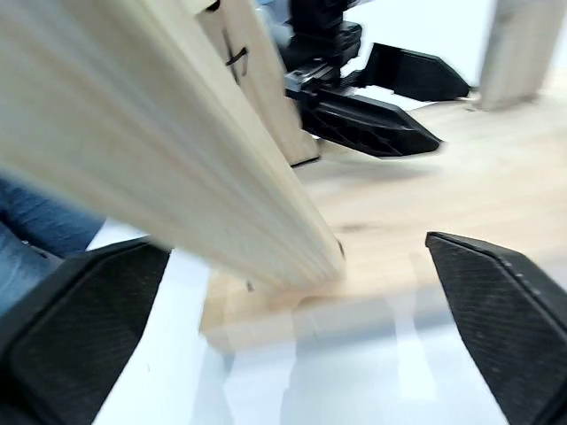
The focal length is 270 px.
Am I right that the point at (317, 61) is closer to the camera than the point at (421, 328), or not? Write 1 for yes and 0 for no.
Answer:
0
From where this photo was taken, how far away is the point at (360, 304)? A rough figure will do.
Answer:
about 13 centimeters
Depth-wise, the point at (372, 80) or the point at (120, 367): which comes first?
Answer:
the point at (120, 367)
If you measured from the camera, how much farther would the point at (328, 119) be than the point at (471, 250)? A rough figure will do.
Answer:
about 10 centimeters
